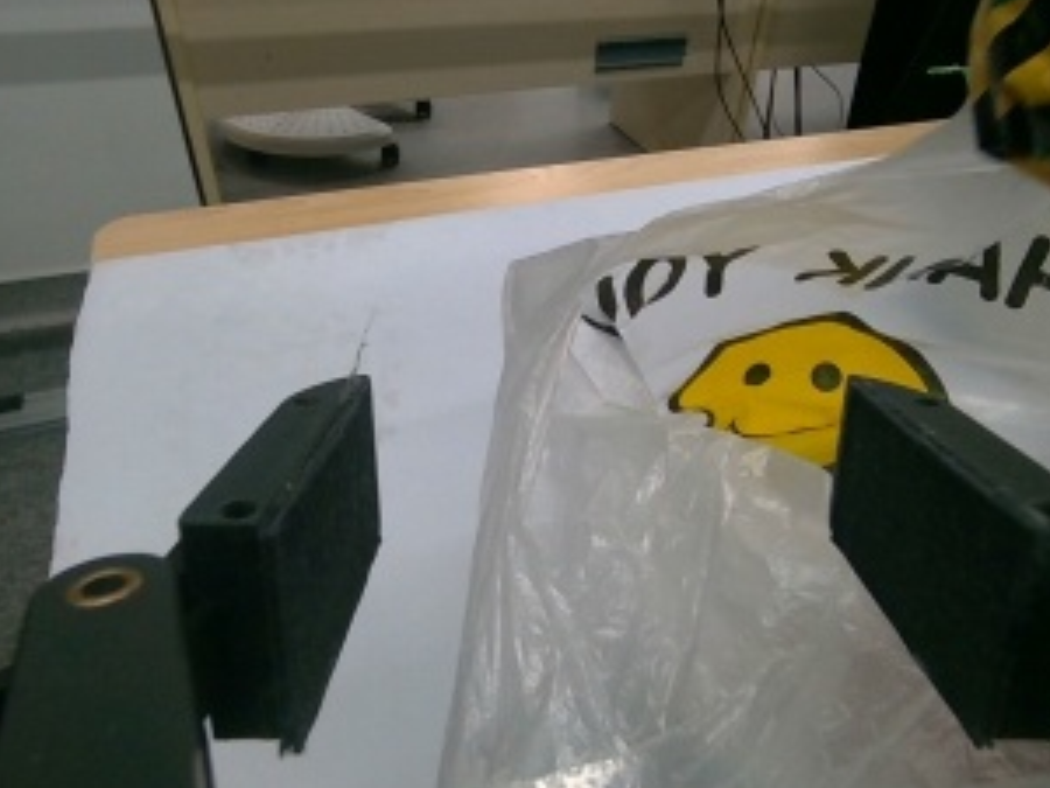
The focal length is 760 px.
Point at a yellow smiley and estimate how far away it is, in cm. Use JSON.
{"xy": [768, 379], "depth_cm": 29.6}
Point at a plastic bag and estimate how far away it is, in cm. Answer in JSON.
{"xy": [691, 674], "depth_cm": 23.2}
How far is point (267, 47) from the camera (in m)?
1.29
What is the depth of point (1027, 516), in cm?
6.7
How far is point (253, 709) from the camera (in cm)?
7.1
